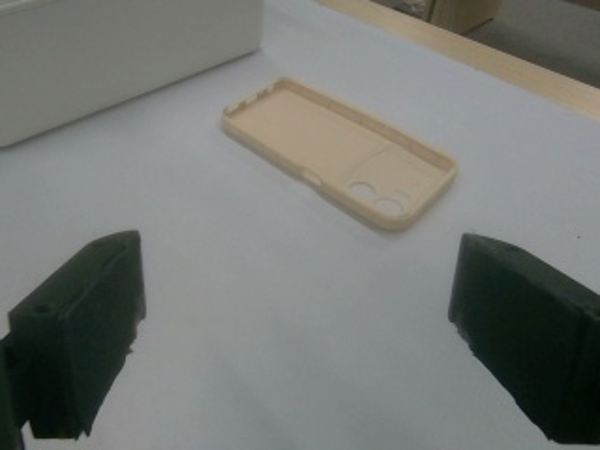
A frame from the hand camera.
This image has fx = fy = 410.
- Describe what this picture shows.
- An empty beige phone case lies on a white surface near a white box-like object, with two dark gripper fingers in the foreground.
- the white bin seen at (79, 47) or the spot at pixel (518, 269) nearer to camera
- the spot at pixel (518, 269)
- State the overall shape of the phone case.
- Rectangular with rounded corners
